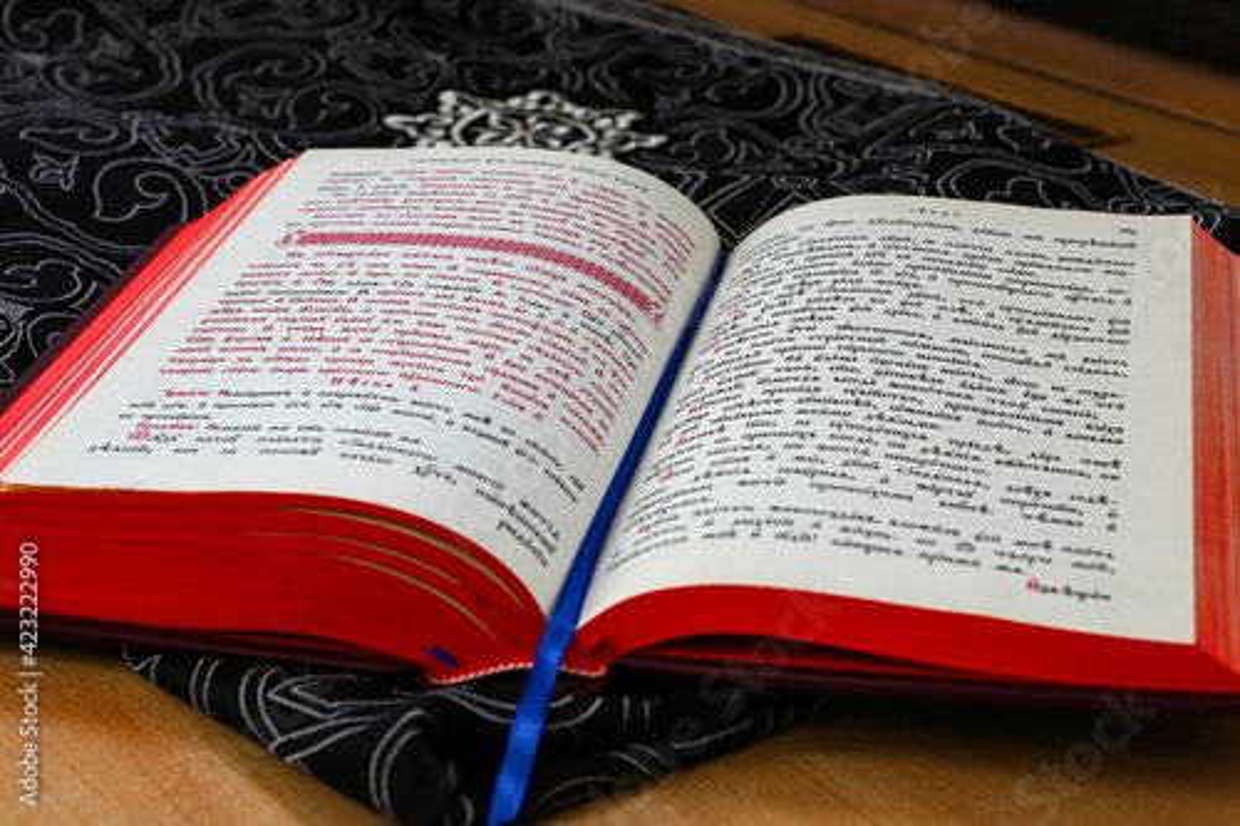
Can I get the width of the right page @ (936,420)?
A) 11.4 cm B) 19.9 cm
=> A) 11.4 cm
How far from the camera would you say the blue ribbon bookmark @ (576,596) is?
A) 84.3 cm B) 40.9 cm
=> B) 40.9 cm
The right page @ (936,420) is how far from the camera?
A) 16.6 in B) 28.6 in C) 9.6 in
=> A) 16.6 in
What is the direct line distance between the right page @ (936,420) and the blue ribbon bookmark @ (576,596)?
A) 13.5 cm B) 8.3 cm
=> B) 8.3 cm
